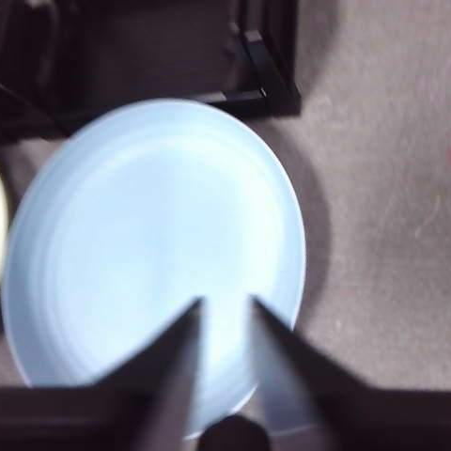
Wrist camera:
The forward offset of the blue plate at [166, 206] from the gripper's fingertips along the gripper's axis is 150 mm.
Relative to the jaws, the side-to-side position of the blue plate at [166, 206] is 40 mm to the left.
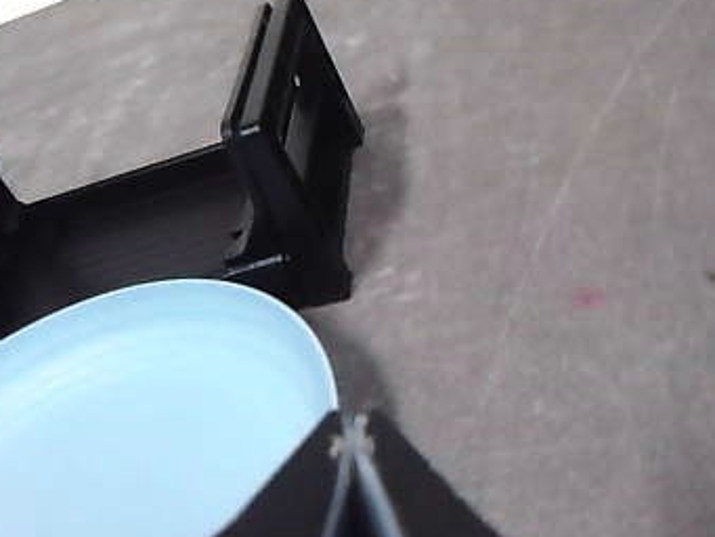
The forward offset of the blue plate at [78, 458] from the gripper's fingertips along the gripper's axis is 164 mm.
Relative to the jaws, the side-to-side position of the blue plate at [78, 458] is 95 mm to the left.
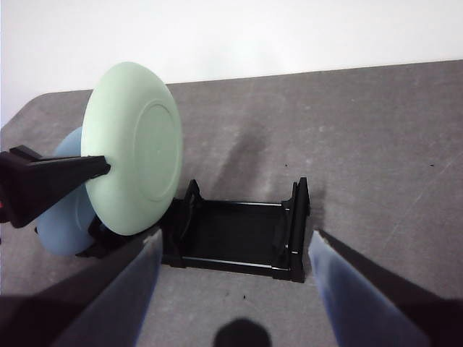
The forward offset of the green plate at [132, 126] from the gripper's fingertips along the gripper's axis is 227 mm.
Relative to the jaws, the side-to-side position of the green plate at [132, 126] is 111 mm to the left.
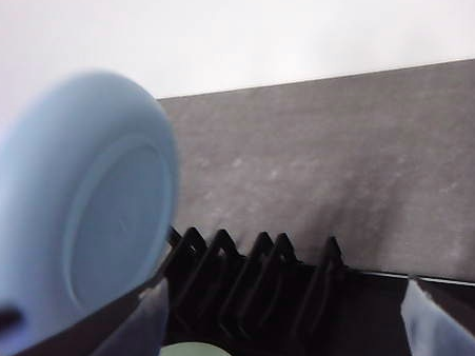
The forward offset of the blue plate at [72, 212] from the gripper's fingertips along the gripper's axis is 151 mm.
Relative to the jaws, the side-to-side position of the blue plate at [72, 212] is 130 mm to the left.
